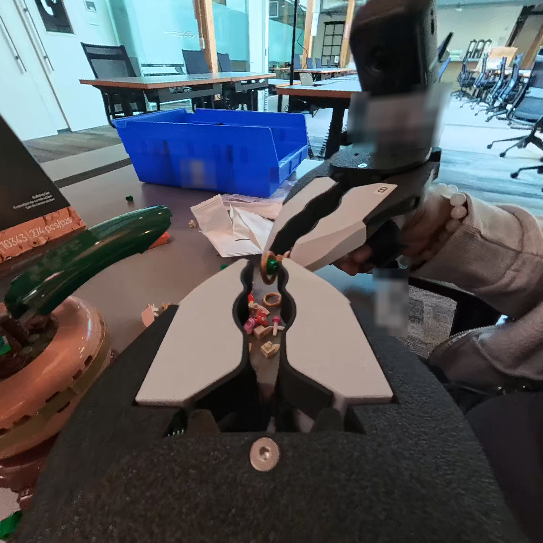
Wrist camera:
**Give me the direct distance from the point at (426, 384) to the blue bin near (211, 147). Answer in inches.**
approx. 16.4 inches

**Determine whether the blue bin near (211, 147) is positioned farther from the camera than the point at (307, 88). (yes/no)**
no

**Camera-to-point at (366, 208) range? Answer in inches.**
approx. 6.1 inches

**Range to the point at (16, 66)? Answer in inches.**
approx. 132.3 inches

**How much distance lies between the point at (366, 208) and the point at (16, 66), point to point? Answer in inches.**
approx. 213.4 inches

